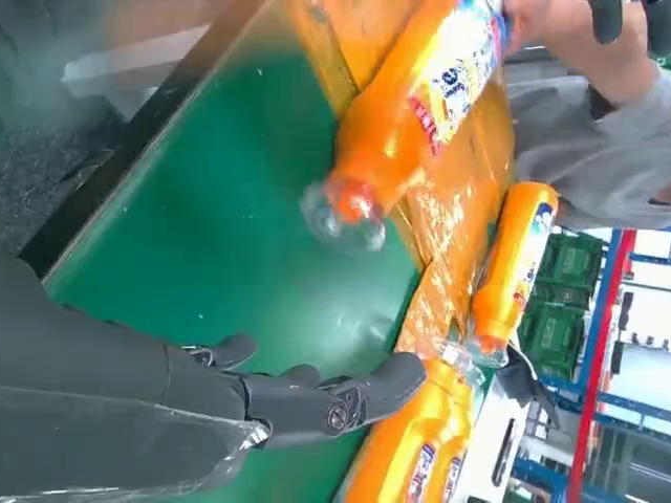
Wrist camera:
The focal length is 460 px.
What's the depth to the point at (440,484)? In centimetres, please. 49.0 cm.
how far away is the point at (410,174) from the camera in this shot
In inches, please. 13.1 in.
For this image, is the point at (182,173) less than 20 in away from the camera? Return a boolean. True
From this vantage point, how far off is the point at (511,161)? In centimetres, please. 73.4 cm.
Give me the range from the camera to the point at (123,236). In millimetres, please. 214 mm.
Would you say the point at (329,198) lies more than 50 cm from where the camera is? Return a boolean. False
